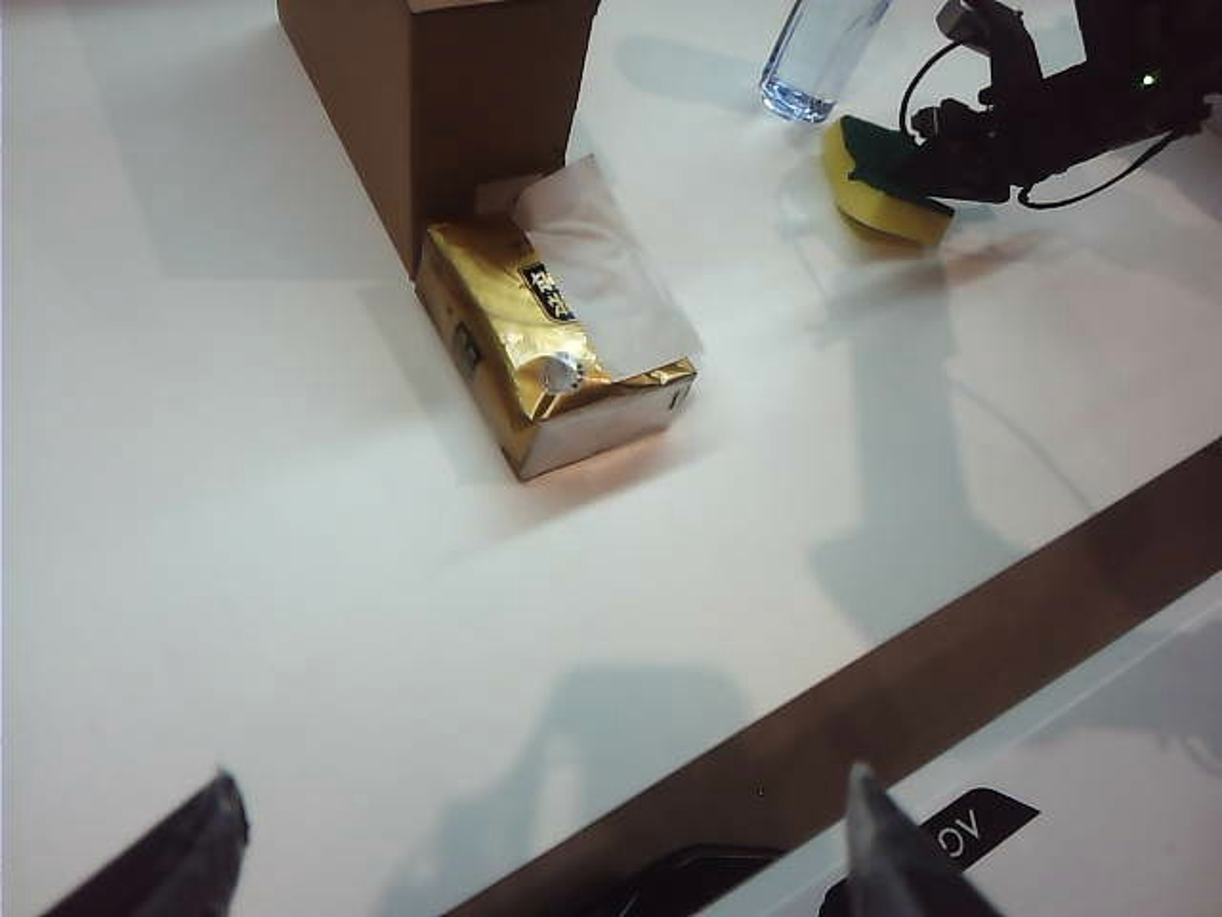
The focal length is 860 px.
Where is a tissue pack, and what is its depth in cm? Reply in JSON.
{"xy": [524, 352], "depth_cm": 43.5}
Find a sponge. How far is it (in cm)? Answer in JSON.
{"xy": [863, 151], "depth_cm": 60.7}
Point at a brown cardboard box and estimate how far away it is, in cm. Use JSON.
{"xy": [447, 94], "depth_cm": 40.8}
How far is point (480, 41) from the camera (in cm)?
39.1
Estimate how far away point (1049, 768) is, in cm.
46.1
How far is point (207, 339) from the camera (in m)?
0.462
